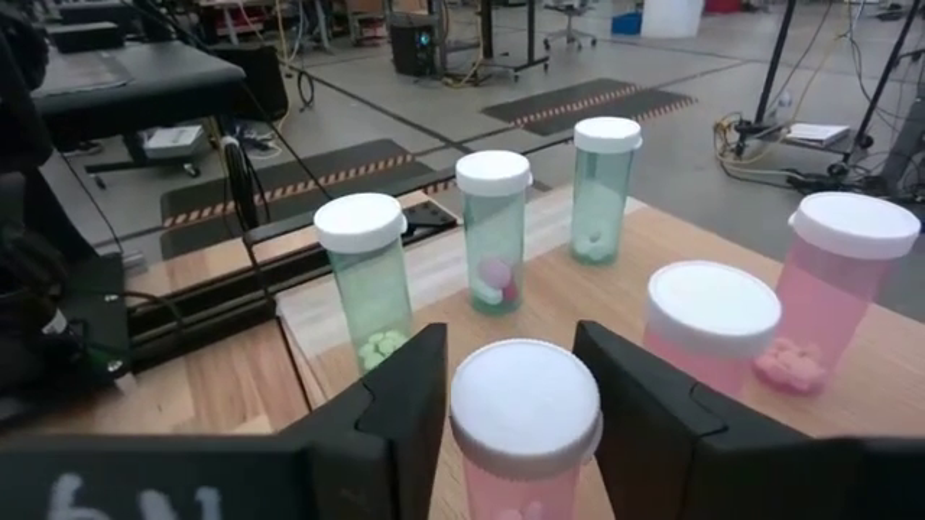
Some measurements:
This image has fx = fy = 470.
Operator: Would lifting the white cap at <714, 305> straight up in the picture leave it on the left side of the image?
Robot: no
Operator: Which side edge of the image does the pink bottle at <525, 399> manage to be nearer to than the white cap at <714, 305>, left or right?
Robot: left
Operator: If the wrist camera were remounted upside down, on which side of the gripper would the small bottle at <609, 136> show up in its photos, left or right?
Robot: left
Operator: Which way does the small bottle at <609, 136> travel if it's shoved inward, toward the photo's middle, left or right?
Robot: left
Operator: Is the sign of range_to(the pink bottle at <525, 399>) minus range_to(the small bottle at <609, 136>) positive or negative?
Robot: negative
